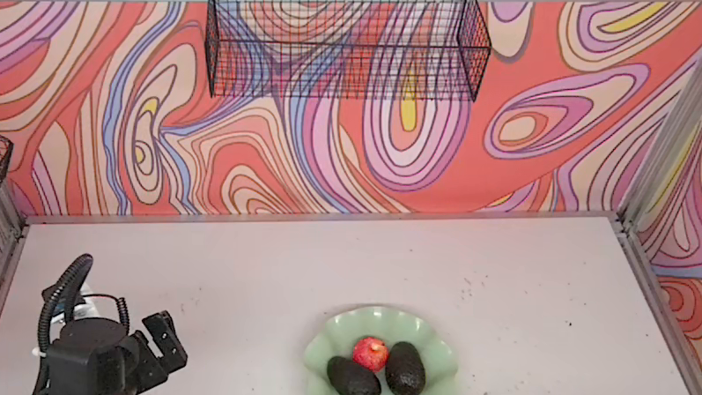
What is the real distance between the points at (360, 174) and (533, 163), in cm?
31.8
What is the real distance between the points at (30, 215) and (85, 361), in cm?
82.5
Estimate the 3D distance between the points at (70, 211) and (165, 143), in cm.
25.9
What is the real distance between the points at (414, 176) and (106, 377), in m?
0.80
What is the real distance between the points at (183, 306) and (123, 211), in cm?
27.9
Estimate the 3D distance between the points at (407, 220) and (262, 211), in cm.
28.7
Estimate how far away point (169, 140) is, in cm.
114.8
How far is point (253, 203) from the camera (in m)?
1.25
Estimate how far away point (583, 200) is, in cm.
128.0
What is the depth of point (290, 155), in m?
1.18
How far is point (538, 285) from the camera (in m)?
1.14
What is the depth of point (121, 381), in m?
0.61
